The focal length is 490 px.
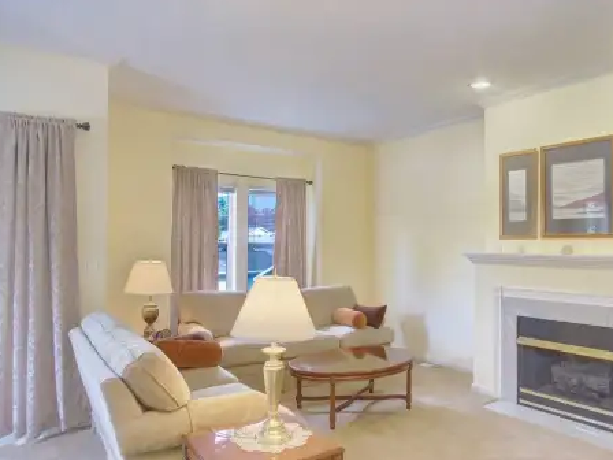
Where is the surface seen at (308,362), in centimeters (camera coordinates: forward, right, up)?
(401, 2, -108)

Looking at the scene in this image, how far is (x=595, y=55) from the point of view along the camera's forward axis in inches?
127

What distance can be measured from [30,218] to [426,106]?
3369 mm

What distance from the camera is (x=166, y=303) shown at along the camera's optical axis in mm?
5025

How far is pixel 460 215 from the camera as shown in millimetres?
5279

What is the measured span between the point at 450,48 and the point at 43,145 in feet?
9.35

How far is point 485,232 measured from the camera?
4800 mm

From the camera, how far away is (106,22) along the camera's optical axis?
122 inches

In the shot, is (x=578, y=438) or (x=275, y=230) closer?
(x=578, y=438)

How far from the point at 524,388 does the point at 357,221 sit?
3.12 metres

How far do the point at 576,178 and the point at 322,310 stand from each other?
9.56ft

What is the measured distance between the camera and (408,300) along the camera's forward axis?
5.95m

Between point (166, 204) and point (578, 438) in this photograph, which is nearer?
point (578, 438)

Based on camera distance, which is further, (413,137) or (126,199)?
(413,137)

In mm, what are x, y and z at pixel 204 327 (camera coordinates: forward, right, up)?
(4835, -966, -943)

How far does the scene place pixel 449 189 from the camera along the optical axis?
5421 mm

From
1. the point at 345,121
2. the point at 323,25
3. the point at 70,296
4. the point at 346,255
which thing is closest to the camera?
the point at 323,25

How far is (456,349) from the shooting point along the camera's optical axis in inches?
208

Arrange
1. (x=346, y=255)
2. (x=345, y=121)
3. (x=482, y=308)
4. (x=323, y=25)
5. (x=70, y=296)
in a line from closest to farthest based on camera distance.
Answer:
1. (x=323, y=25)
2. (x=70, y=296)
3. (x=482, y=308)
4. (x=345, y=121)
5. (x=346, y=255)

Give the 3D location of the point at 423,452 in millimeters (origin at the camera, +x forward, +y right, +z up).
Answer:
(3116, 765, -1452)

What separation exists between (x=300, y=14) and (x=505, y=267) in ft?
8.97

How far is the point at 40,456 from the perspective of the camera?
322 centimetres

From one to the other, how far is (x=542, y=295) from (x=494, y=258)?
0.52 meters
